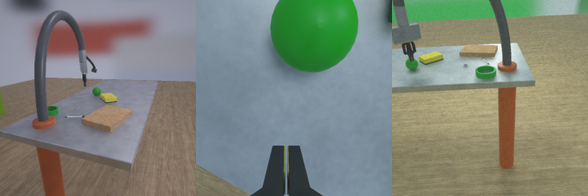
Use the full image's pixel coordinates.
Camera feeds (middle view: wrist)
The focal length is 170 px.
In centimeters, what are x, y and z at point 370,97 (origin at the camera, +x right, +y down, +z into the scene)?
(7.1, -0.1, 16.2)

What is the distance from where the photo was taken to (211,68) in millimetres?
147

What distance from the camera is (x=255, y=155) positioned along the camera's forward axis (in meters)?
0.175

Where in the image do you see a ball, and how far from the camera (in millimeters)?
(314, 25), 88 millimeters

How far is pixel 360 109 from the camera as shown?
0.541ft

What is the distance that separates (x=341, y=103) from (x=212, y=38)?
5.02 inches

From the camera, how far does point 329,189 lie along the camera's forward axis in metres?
0.193

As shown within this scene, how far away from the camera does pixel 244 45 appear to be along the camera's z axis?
14.2cm

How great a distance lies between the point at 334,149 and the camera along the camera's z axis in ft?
0.580

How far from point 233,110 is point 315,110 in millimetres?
79

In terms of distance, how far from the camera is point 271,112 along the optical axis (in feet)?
0.531

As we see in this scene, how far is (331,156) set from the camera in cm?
17.9

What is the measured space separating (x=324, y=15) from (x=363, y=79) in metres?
0.087

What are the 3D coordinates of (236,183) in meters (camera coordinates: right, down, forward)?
(-0.064, 0.095, 0.185)

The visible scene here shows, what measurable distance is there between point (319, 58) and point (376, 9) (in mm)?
82
